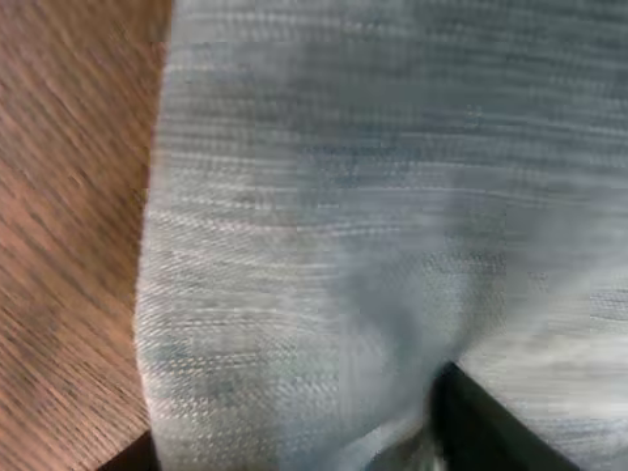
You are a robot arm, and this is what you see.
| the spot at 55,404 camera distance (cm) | 9.7 |
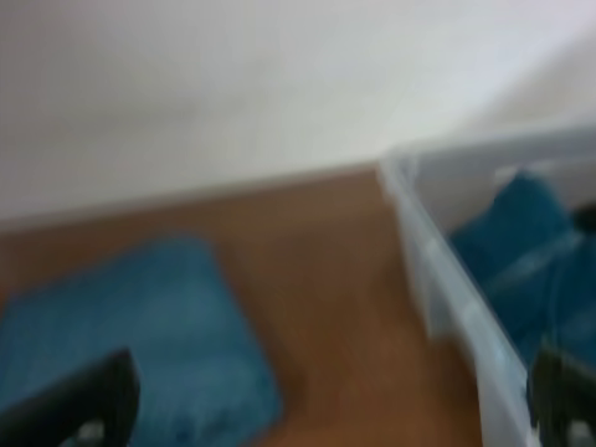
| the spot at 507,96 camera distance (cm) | 58.0 |
